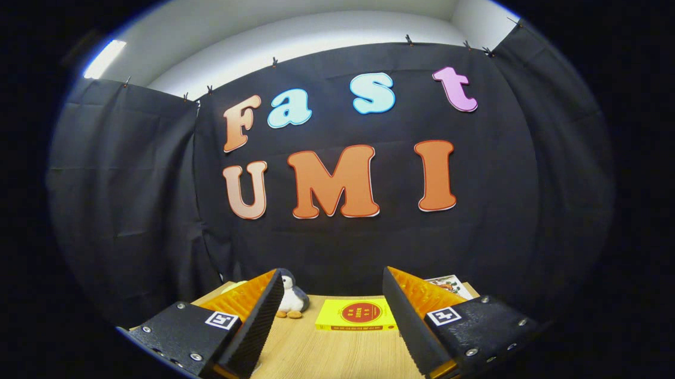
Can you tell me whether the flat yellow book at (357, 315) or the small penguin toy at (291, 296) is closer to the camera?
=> flat yellow book
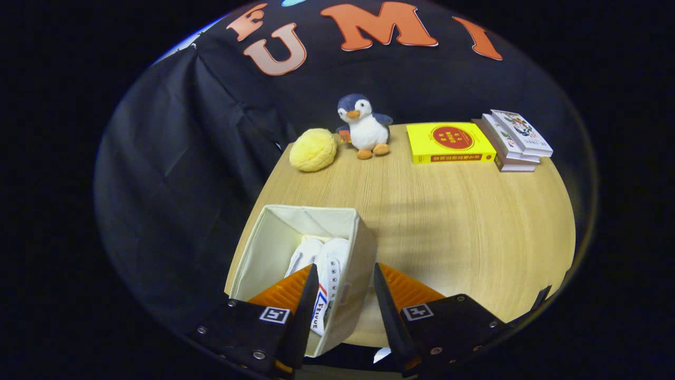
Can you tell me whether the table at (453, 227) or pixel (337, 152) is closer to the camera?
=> table at (453, 227)
